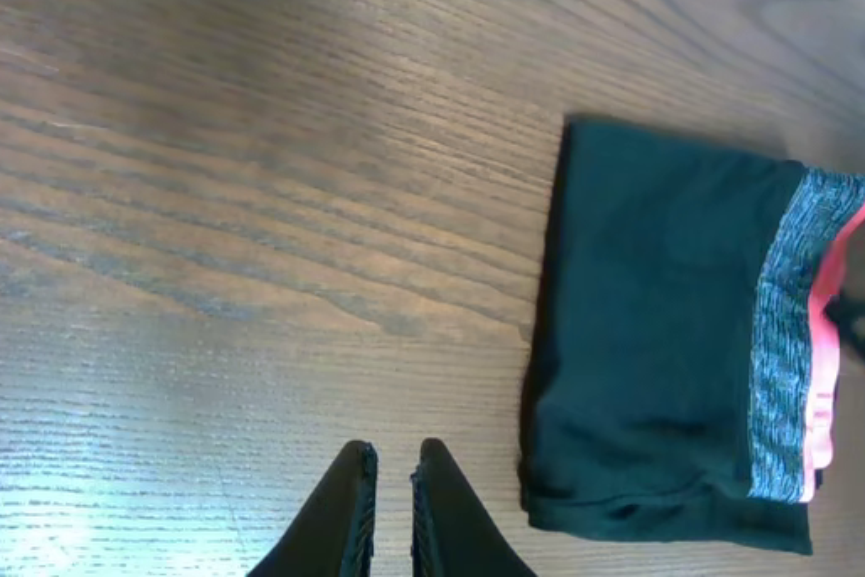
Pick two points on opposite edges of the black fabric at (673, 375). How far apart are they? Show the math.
Real size ≈ 24.8 cm
Edges: (662, 540), (689, 140)
Size in pixels = √((689 − 662)² + (540 − 140)²) = 401 px
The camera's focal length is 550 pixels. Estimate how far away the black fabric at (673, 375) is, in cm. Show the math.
Distance from the camera = focal length × real size ÷ size in pixels = 550 × 24.8 ÷ 401 = 34.0 cm
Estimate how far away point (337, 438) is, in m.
0.258
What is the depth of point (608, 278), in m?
0.316
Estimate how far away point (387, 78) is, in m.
0.267
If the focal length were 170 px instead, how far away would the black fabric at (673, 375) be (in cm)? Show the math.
Distance from the camera = focal length × real size ÷ size in pixels = 170 × 24.8 ÷ 401 = 10.5 cm
